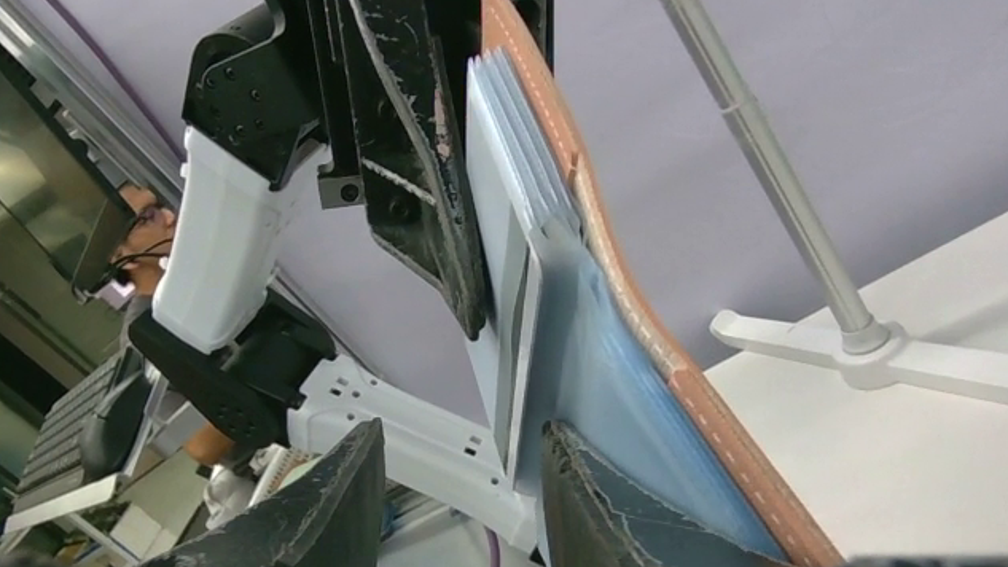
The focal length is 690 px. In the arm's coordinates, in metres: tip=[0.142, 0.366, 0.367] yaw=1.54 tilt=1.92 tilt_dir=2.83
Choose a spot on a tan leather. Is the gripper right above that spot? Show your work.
Tan leather: pixel (808, 547)
Spot straight below the gripper: below the image
Gap right in the image ≈ 0.047 m
Gap up in the image ≈ -0.054 m, after correcting for the viewing angle (in raw pixels, the point is above the landing spot)
Image right, in the arm's axes = (cos(yaw), sin(yaw)) = (cos(1.54), sin(1.54)) = (0.031, 1.000)
Image up, in the arm's axes = (-sin(yaw), cos(yaw)) = (-1.000, 0.031)
Move = gap right × image right + gap up × image up = 0.047 × (0.031, 1.000) + (-0.054) × (-1.000, 0.031) = (0.055, 0.045) m
New position = tip + move = (0.142, 0.366) + (0.055, 0.045) = (0.197, 0.411) m
Distance to move = √(0.055² + 0.045²) = 0.071 m
Lined up (within 0.02 m)? 0.071 ≥ 0.02, so no
